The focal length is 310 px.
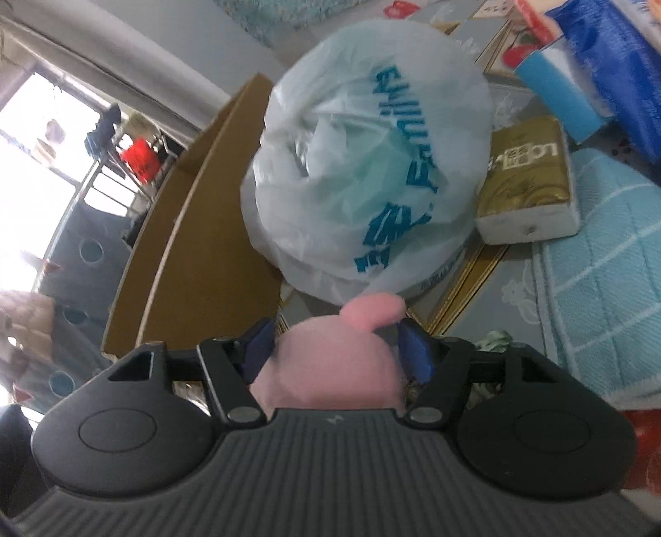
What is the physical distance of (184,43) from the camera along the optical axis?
1.199 m

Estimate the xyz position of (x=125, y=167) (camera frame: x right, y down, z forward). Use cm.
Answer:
(-170.0, -72.4, 200.7)

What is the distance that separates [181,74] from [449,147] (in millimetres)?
1672

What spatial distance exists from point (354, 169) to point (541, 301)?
128 mm

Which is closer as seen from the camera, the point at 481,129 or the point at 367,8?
the point at 481,129

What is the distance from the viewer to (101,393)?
0.052 m

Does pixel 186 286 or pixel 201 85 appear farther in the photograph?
pixel 201 85

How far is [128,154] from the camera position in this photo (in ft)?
6.072

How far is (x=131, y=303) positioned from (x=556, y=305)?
1.709 feet

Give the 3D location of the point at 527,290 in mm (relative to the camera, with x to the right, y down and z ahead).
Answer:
(110, 20, 151)

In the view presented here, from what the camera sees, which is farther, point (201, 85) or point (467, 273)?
point (201, 85)

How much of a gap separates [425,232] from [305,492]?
0.147 meters

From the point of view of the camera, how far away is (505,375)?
0.225 ft

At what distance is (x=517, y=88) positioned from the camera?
20.2 centimetres

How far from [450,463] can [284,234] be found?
0.533ft

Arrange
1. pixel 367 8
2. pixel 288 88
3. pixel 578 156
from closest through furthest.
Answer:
pixel 578 156
pixel 288 88
pixel 367 8

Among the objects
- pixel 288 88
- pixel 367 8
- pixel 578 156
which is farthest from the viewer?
pixel 367 8

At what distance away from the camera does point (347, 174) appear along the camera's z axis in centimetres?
16.6

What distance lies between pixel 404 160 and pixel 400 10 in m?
1.632

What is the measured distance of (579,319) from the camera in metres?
0.118

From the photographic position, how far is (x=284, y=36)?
1.547m

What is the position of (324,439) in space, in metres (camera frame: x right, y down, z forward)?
(-0.002, 0.035, 0.051)

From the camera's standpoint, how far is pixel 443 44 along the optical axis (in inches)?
7.33
